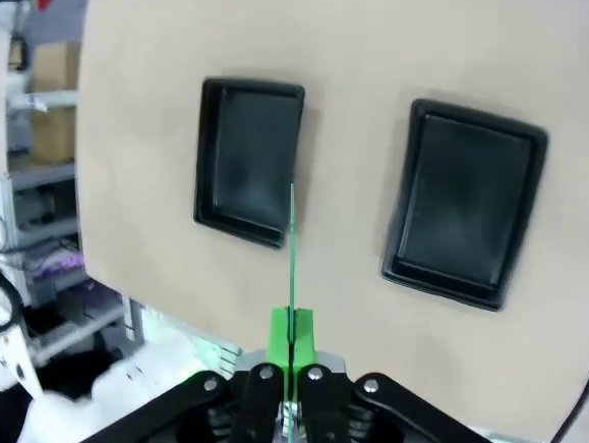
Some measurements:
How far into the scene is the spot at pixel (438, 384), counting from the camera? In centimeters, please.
Somewhere near 40.7 centimeters.
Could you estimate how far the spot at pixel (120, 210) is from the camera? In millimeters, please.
Depth: 580 millimeters.
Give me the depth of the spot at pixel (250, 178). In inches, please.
The spot at pixel (250, 178) sits about 17.9 inches away.
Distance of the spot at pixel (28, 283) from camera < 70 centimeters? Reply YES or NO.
NO
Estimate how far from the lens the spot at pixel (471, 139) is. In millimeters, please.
The depth is 334 millimeters.
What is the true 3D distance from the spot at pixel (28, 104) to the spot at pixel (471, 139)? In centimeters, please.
Around 158.8 centimeters.
